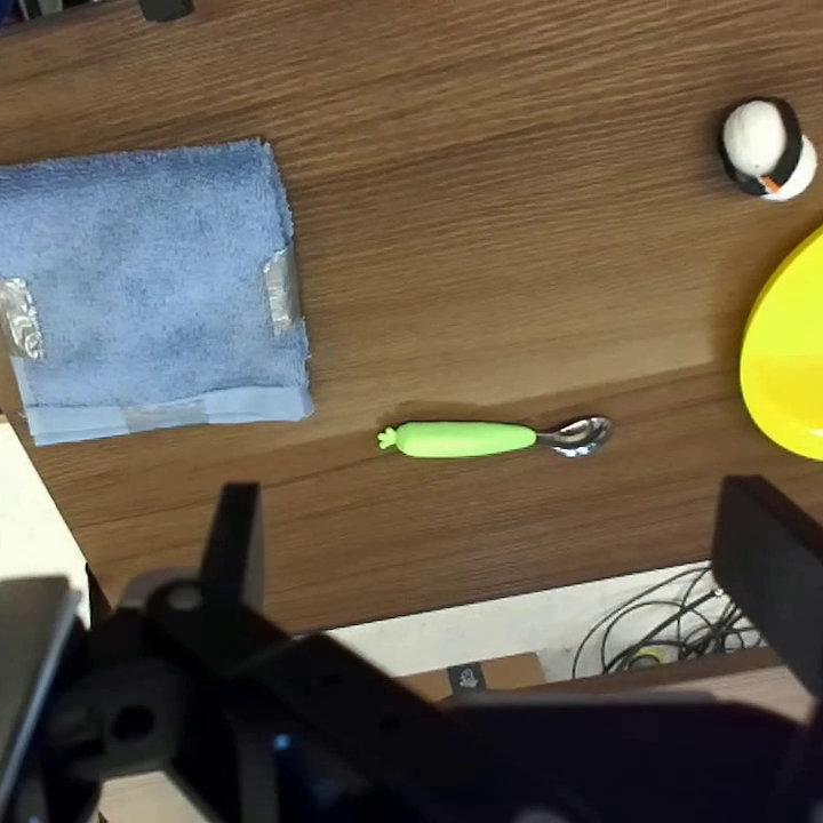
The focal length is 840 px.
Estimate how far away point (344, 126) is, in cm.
43.1
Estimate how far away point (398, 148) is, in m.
0.439
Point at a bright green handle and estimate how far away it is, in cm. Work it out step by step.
Location: (421, 438)
Opposite edges: (378, 440), (535, 440)
Apparent span = 535 - 378 = 157 px
Physical span ≈ 10.1 cm
Depth = focal length * physical span / apparent span = 840 * 10.1 / 157 = 54.0 cm
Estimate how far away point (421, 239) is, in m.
0.468
